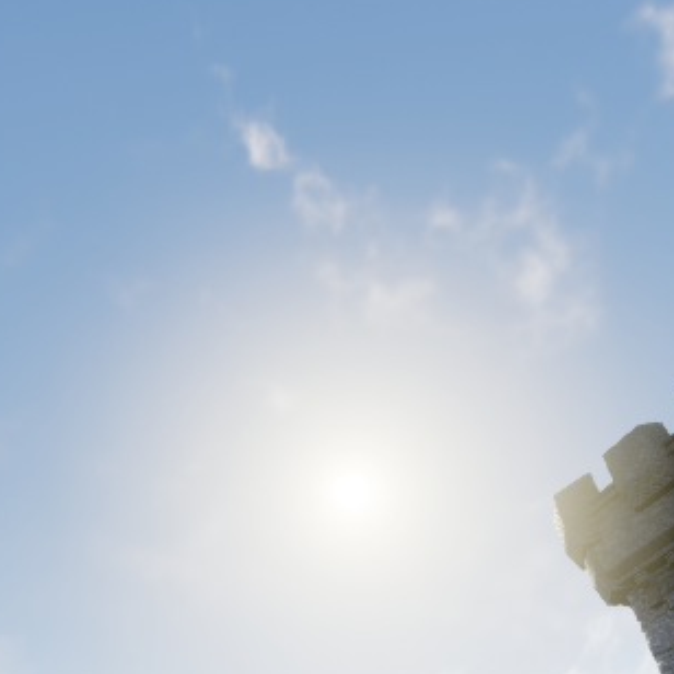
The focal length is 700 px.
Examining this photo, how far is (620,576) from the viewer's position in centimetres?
1689

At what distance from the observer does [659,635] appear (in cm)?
1565

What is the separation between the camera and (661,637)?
15583 millimetres

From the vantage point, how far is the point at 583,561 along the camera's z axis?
18250 mm

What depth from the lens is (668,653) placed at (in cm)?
1527

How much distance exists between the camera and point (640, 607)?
16434 millimetres

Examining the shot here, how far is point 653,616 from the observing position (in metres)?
16.0
